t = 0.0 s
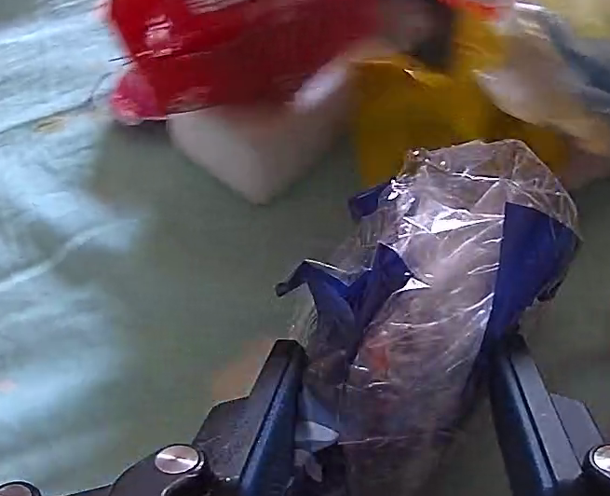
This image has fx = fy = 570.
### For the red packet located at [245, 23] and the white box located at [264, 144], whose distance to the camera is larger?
The white box is farther.

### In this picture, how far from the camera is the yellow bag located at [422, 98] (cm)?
16.0 cm or so.

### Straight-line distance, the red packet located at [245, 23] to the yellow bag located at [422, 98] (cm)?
Roughly 5.5 cm.

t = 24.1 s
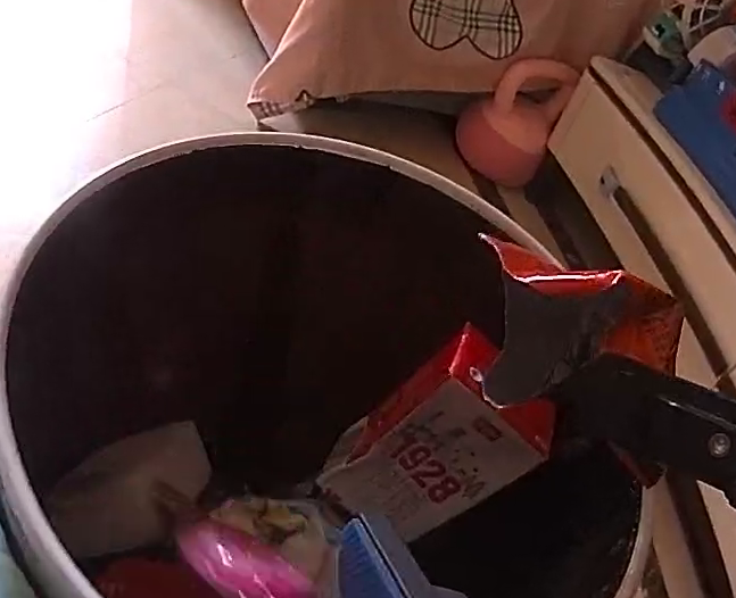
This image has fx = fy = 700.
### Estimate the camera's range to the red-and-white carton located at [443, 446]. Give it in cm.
Depth: 24.5 cm.

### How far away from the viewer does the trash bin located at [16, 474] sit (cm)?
It's about 13.3 cm away.

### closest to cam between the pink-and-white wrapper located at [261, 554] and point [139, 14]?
Closer: the pink-and-white wrapper located at [261, 554]

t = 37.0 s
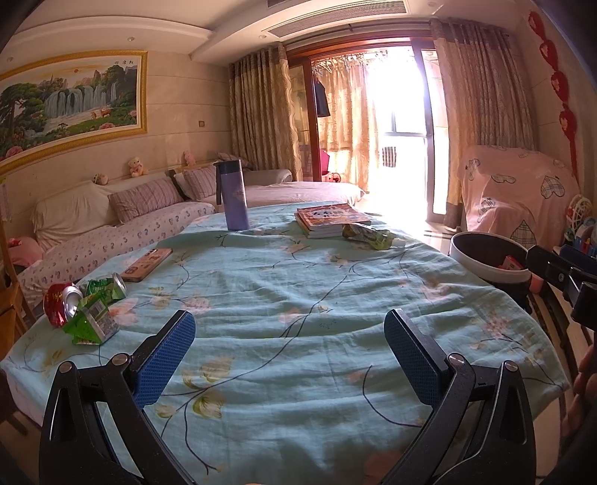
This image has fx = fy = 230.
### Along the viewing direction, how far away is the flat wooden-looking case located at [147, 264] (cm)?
Approximately 45.9 cm.

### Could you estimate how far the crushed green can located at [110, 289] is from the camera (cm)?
Maybe 31.7 cm.

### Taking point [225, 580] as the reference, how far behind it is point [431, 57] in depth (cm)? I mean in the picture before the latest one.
Looks like 91.1 cm.

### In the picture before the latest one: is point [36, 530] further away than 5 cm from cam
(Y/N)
Y

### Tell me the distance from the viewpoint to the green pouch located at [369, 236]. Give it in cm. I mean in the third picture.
Roughly 46.7 cm from the viewpoint.

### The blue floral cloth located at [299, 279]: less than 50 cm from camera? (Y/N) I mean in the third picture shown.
Y

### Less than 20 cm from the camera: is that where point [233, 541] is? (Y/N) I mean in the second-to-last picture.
N

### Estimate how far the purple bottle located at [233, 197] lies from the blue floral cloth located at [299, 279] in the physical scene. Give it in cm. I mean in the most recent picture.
It comes to 31.1 cm.

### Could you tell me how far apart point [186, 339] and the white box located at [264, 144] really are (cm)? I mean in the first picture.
6.3 cm or so.

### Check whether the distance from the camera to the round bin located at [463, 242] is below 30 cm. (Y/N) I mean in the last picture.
N

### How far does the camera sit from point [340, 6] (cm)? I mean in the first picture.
14.6 cm from the camera.

